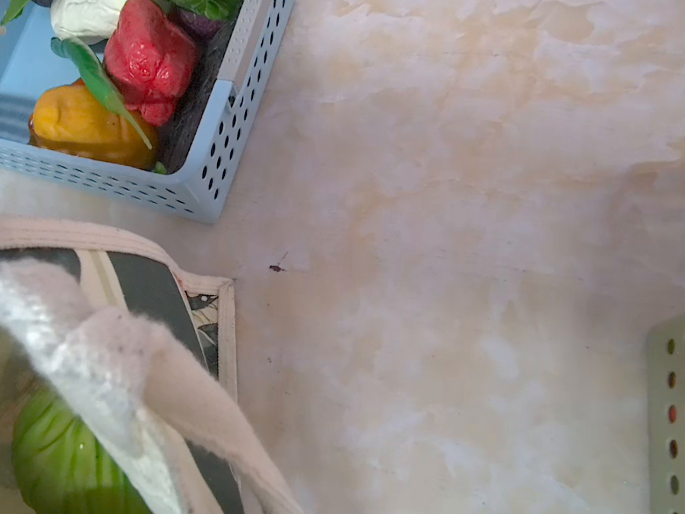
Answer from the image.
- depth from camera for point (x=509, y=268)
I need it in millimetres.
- 302 millimetres or so.
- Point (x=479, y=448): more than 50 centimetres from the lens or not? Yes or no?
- no
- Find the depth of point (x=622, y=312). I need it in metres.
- Roughly 0.292 metres from the viewpoint.
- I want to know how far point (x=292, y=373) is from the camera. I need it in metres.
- The depth is 0.285 metres.
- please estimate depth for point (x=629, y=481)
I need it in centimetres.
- I'd say 26.6 centimetres.
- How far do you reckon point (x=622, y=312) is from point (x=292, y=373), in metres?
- Somewhere around 0.180 metres.
